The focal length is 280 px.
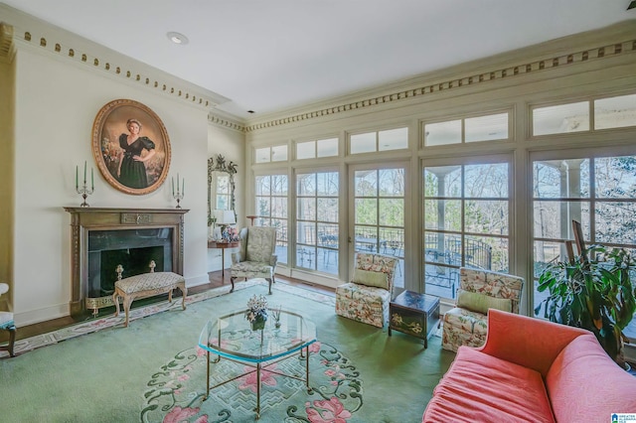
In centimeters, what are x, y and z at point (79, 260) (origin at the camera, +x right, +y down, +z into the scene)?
(-288, 60, 338)

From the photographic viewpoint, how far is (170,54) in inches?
132

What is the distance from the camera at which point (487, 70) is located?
3.34 meters

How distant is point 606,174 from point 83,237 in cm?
585

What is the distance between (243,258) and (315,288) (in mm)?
1321

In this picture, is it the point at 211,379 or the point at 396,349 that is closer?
the point at 211,379

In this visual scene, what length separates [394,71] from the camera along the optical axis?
3.69m

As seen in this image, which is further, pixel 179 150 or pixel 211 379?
pixel 179 150

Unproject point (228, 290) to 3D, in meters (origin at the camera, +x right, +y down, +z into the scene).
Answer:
(-1.43, 1.26, 4.45)

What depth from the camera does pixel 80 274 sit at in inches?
134

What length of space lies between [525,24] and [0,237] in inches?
241

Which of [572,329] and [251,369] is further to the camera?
[251,369]

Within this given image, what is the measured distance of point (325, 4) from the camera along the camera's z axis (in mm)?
2436

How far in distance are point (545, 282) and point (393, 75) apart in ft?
9.78

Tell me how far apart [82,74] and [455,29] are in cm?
431

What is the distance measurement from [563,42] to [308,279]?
462 centimetres

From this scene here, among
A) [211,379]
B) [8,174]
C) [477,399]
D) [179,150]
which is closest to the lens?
[477,399]

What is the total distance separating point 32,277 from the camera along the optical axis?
10.3ft

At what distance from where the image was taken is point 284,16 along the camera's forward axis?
2604 millimetres

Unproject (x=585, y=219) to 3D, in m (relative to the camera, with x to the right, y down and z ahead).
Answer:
(2.80, 0.09, 2.92)

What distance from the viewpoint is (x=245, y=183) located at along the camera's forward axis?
6.11 m

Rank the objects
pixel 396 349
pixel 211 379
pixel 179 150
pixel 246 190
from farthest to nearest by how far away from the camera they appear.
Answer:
pixel 246 190, pixel 179 150, pixel 396 349, pixel 211 379

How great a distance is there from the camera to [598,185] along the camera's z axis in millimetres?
2861
